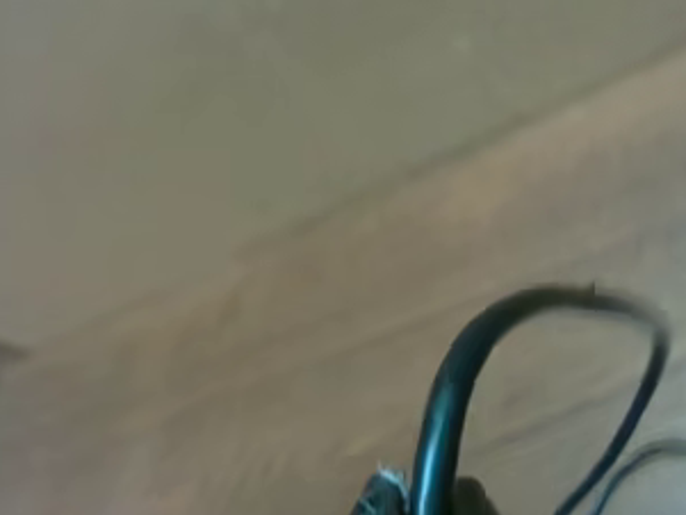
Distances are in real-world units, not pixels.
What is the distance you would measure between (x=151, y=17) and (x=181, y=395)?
41.7 centimetres

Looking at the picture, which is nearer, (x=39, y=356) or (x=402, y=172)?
(x=402, y=172)

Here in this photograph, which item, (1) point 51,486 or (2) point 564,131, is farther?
(1) point 51,486

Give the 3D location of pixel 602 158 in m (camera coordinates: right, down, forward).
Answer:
(0.215, -0.082, 0.586)

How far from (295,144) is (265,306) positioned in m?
0.187

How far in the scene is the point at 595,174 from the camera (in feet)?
1.914

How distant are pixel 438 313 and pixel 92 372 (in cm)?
54.1

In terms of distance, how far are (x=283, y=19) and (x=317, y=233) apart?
26.6cm

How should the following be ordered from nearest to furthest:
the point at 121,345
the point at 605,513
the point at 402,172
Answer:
the point at 605,513 < the point at 402,172 < the point at 121,345

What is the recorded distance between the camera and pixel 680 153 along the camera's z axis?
0.537 metres

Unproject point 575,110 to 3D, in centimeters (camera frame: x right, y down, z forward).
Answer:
(20.5, -12.9, 62.6)

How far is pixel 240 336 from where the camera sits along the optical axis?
2.679ft

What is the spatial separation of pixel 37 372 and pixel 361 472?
0.641 meters

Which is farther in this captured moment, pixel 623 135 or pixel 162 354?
pixel 162 354

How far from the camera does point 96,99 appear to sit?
68.1cm

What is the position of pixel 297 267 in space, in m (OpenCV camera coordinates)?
(-0.045, 0.010, 0.799)

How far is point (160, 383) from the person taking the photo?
0.879 metres

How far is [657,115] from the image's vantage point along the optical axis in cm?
56.7

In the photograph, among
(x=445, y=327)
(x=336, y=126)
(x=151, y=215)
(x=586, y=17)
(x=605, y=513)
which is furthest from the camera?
(x=151, y=215)

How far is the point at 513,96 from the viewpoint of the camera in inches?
25.33

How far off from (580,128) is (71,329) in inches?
30.09

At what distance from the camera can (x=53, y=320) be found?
105.4cm

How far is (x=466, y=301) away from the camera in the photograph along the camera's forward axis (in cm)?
62.4
